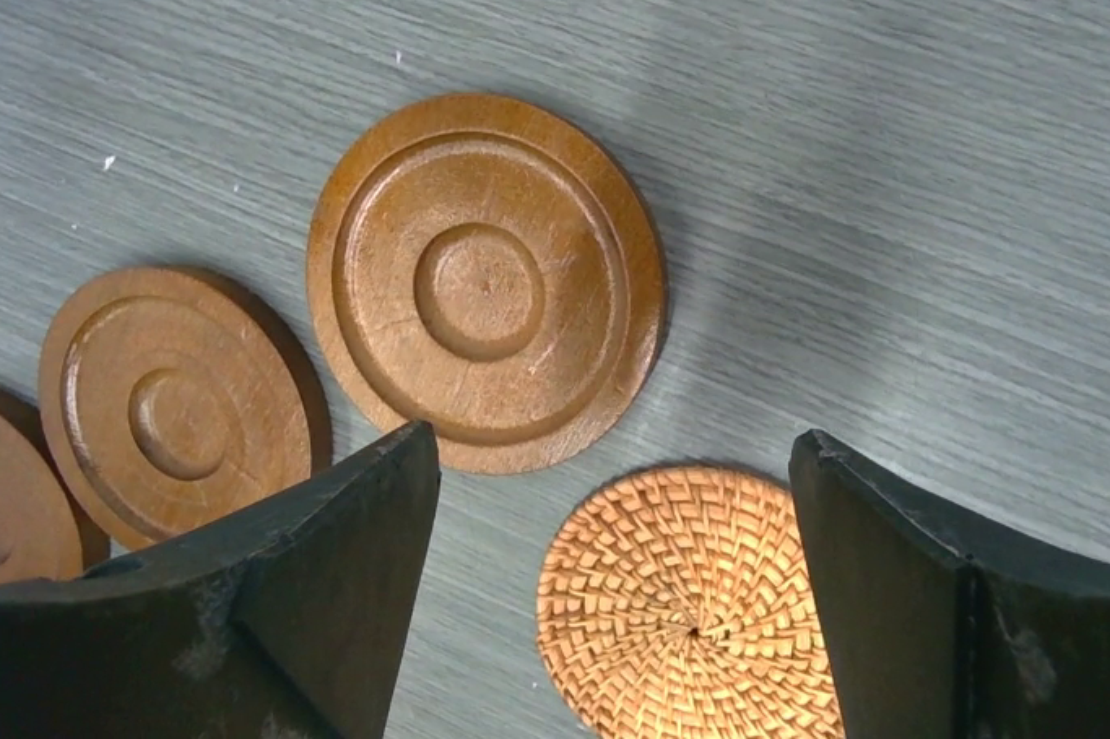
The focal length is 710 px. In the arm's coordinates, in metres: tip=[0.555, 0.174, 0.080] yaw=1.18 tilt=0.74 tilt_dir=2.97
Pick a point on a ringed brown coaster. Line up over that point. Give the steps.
Ringed brown coaster: at (485, 267)
Where the gripper would land: (655, 387)
Gap right in the picture: about -0.050 m
Gap up in the picture: about 0.036 m
Picture right, in the arm's axes = (cos(yaw), sin(yaw)) = (cos(1.18), sin(1.18)) = (0.381, 0.925)
Picture up, in the arm's axes = (-sin(yaw), cos(yaw)) = (-0.925, 0.381)
Move = gap right * picture right + gap up * picture up = -0.050 * (0.381, 0.925) + 0.036 * (-0.925, 0.381) = (-0.052, -0.033) m
New position = tip + move = (0.555, 0.174) + (-0.052, -0.033) = (0.503, 0.141) m
Distance to move = sqrt((-0.052)^2 + (-0.033)^2) = 0.062 m
Lined up to begin with (within 0.02 m)? 0.062 >= 0.02, so no
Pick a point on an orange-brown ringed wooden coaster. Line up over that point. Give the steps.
Orange-brown ringed wooden coaster: at (177, 385)
Where the gripper would land: (655, 387)
Gap right in the picture: about -0.162 m
Gap up in the picture: about -0.005 m
Picture right, in the arm's axes = (cos(yaw), sin(yaw)) = (cos(1.18), sin(1.18)) = (0.381, 0.925)
Picture up, in the arm's axes = (-sin(yaw), cos(yaw)) = (-0.925, 0.381)
Move = gap right * picture right + gap up * picture up = -0.162 * (0.381, 0.925) + (-0.005) * (-0.925, 0.381) = (-0.057, -0.152) m
New position = tip + move = (0.555, 0.174) + (-0.057, -0.152) = (0.498, 0.022) m
Distance to move = sqrt((-0.057)^2 + (-0.152)^2) = 0.162 m
Lined up to begin with (within 0.02 m)? 0.162 >= 0.02, so no
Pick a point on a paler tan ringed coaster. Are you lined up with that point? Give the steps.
Paler tan ringed coaster: at (680, 634)
Where the gripper would land: (655, 387)
Gap right in the picture: about 0.008 m
Gap up in the picture: about -0.077 m
Picture right, in the arm's axes = (cos(yaw), sin(yaw)) = (cos(1.18), sin(1.18)) = (0.381, 0.925)
Picture up, in the arm's axes = (-sin(yaw), cos(yaw)) = (-0.925, 0.381)
Move = gap right * picture right + gap up * picture up = 0.008 * (0.381, 0.925) + (-0.077) * (-0.925, 0.381) = (0.074, -0.022) m
New position = tip + move = (0.555, 0.174) + (0.074, -0.022) = (0.629, 0.152) m
Distance to move = sqrt(0.074^2 + (-0.022)^2) = 0.077 m
Lined up (within 0.02 m)? 0.077 >= 0.02, so no
